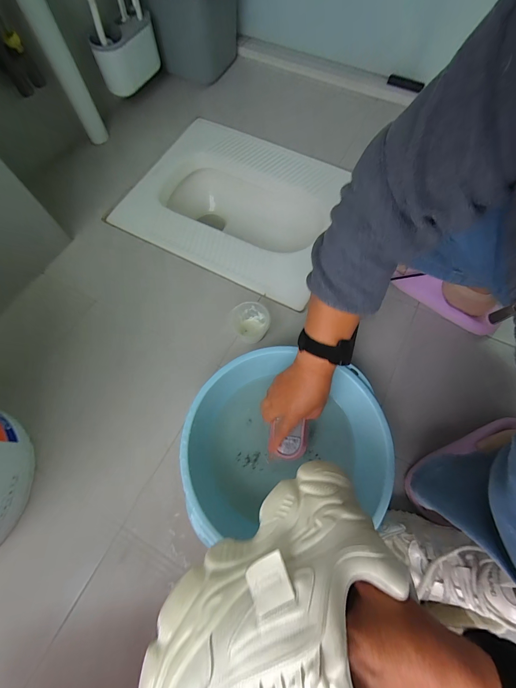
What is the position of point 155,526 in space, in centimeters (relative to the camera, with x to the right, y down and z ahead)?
(-16.5, 29.1, 46.1)

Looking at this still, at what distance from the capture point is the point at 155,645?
0.23m

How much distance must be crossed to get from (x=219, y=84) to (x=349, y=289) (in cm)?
100.8

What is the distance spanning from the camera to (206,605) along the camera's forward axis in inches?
9.14

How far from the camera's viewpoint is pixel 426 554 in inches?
14.51

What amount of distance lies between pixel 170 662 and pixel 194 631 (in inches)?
1.01

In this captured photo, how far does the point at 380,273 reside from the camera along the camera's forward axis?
300 mm

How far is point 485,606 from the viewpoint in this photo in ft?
1.04

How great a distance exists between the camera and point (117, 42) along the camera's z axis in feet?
2.37

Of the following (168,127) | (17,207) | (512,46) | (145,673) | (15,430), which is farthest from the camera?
(168,127)

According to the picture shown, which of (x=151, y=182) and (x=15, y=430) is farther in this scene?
(x=151, y=182)

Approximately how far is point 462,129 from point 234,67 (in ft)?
3.40

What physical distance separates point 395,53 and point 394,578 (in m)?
1.22

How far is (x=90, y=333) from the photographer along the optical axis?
571 millimetres

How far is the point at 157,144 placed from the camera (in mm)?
956

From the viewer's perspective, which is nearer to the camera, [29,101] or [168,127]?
[29,101]

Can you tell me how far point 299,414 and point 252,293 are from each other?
0.30 metres

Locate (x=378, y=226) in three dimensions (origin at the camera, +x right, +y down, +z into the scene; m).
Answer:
(0.109, -0.107, 0.261)

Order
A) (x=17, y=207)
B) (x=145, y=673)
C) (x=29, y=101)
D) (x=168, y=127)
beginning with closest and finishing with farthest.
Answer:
(x=145, y=673) → (x=17, y=207) → (x=29, y=101) → (x=168, y=127)

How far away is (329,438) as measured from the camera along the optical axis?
487mm

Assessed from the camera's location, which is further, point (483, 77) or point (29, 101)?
point (29, 101)

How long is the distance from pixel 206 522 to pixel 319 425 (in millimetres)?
230

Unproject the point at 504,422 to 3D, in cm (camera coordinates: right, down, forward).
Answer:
(42.4, 13.5, 49.6)
